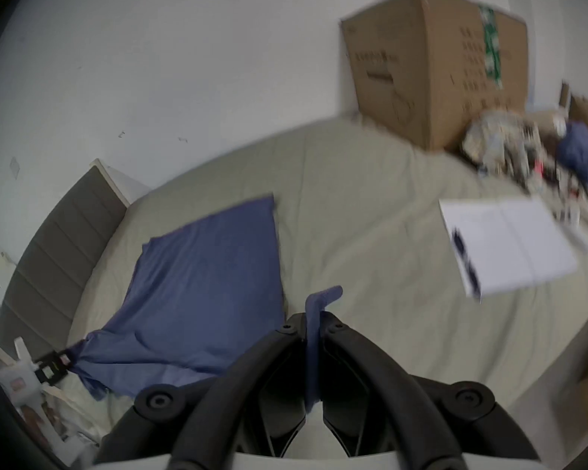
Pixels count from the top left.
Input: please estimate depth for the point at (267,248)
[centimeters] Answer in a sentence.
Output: The point at (267,248) is at a depth of 43.2 cm.
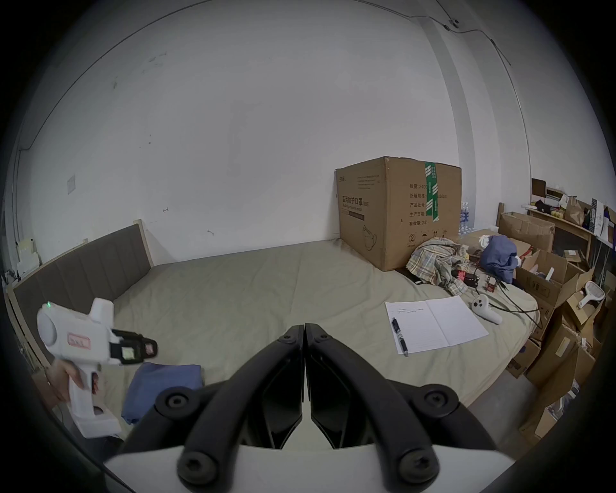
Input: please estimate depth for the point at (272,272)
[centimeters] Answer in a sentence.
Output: The point at (272,272) is at a depth of 86.7 cm.
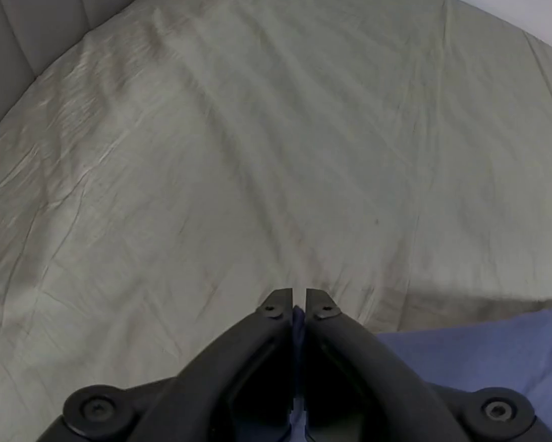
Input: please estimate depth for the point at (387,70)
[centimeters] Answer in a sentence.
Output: The point at (387,70) is at a depth of 33.1 cm.
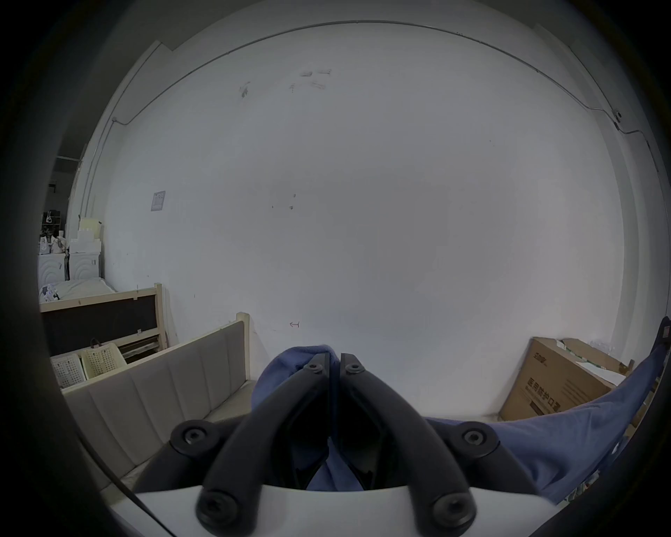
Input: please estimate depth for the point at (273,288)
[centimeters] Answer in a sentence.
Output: The point at (273,288) is at a depth of 93.4 cm.
